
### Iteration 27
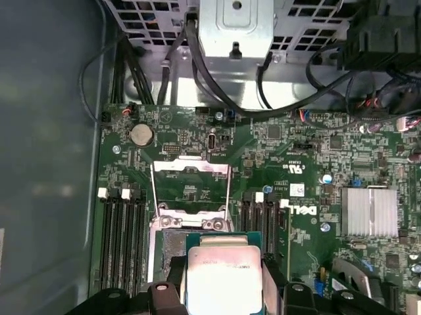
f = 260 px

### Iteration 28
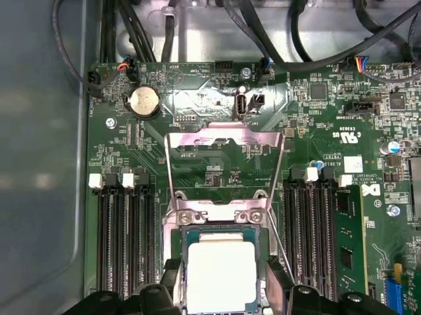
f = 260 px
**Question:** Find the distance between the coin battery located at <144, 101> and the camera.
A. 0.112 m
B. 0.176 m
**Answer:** B

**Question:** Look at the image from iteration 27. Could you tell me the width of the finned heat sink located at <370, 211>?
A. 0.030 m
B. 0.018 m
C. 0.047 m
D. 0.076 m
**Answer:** C

